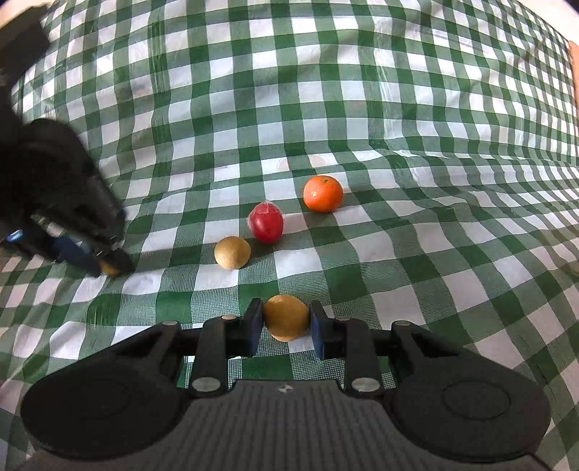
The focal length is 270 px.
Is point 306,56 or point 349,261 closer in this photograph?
point 349,261

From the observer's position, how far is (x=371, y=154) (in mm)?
323

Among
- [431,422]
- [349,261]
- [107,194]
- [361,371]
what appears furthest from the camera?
[349,261]

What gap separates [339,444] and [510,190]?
1.311 feet

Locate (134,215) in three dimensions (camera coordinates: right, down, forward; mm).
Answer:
(-167, -31, 262)

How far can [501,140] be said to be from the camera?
33.9 cm

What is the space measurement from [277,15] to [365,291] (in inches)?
14.43

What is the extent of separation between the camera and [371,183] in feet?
0.924

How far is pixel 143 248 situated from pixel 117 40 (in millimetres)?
324

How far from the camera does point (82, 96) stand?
273 mm

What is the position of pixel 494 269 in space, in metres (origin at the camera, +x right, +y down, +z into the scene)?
(0.167, 0.021, 0.171)

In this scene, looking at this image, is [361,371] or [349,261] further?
[349,261]

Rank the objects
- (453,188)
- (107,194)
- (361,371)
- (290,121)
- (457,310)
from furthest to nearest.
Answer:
(290,121) > (453,188) > (457,310) > (107,194) > (361,371)

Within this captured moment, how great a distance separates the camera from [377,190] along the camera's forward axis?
0.273 m

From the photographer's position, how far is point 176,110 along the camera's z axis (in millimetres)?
311

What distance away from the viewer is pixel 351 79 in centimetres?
31.6

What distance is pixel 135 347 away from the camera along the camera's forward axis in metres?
0.071

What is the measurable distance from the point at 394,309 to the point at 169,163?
0.316 m

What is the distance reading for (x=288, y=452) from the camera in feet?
0.124

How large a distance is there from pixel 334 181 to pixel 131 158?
0.278m

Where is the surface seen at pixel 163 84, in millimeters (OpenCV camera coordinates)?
(-170, -217, 296)

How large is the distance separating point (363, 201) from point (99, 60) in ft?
1.375

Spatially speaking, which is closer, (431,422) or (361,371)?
(431,422)
